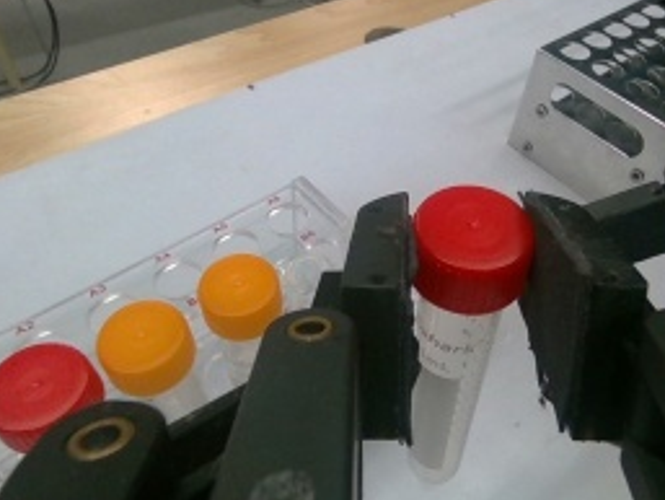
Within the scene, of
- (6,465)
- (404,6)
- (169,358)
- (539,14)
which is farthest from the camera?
(404,6)

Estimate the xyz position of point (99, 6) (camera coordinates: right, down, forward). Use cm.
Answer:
(-71.4, -75.7, 182.5)

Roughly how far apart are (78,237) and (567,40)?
0.988 feet

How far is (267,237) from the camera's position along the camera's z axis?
226 millimetres

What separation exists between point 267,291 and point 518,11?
450mm

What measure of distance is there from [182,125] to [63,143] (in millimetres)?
83

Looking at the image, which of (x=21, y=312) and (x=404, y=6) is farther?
(x=404, y=6)

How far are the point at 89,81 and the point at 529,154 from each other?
32.5 centimetres

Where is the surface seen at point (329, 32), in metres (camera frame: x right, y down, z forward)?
(-0.001, -0.192, 0.495)

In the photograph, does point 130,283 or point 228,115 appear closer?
point 130,283

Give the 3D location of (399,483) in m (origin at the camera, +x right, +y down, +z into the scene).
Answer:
(0.029, 0.097, 0.234)

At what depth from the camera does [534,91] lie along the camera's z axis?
0.33m

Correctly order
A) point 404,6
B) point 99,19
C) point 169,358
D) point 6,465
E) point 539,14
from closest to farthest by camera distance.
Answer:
point 169,358 → point 6,465 → point 539,14 → point 404,6 → point 99,19

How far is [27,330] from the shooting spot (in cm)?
20.0

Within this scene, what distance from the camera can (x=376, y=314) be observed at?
0.08 m

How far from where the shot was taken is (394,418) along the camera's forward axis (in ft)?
0.27

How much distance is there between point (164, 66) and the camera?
45.4cm

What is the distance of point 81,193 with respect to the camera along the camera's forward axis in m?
0.34

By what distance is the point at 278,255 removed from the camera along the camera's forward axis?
220mm

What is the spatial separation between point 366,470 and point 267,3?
187.4 cm

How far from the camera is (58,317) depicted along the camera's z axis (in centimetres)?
20.3

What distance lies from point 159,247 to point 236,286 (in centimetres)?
17.7

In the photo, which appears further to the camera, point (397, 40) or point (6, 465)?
point (397, 40)
